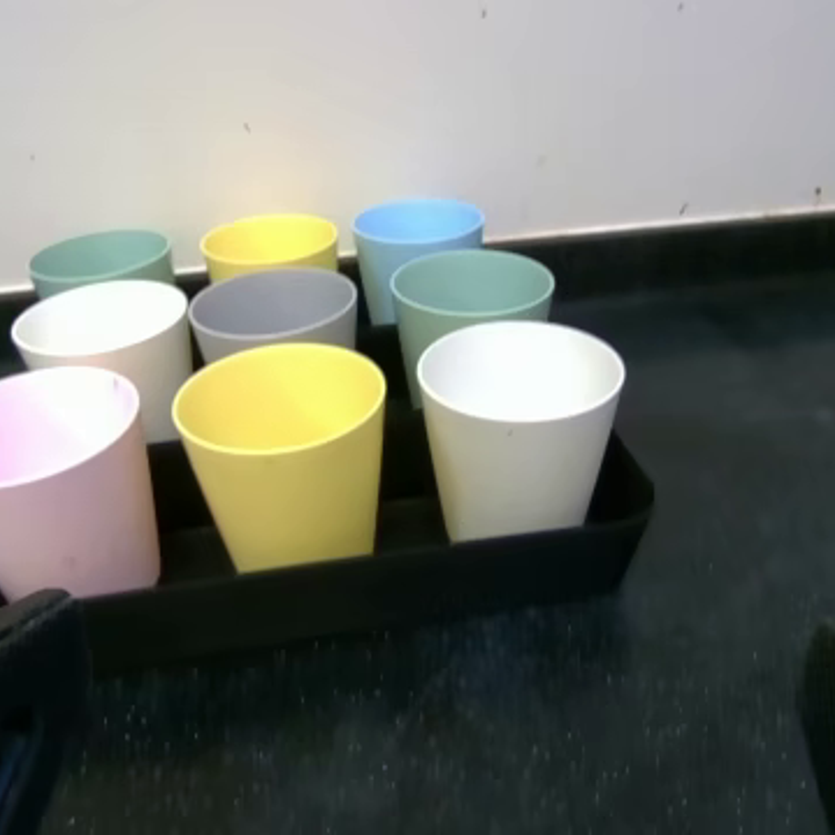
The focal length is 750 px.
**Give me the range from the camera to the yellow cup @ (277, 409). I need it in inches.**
That's 11.4 in.

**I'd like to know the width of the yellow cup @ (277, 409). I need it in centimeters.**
About 6.2 cm, judging by the image.

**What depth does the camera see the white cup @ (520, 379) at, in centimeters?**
That's 30.1 cm.

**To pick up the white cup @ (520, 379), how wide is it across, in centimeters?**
I'd put it at 6.4 cm.

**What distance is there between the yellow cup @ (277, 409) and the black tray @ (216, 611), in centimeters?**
Roughly 7.8 cm in a straight line.

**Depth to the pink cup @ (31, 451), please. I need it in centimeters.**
Depth: 28.5 cm.

